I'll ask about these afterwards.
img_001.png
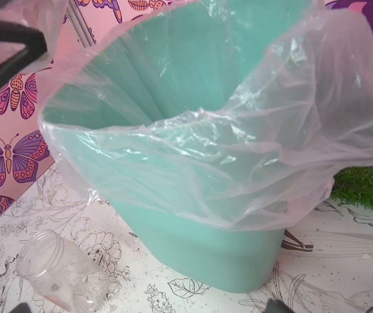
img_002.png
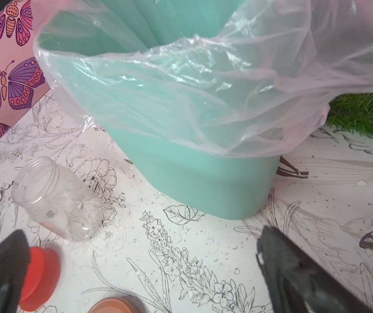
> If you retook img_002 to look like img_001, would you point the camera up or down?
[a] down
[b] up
[b] up
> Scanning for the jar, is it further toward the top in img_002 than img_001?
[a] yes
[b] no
[a] yes
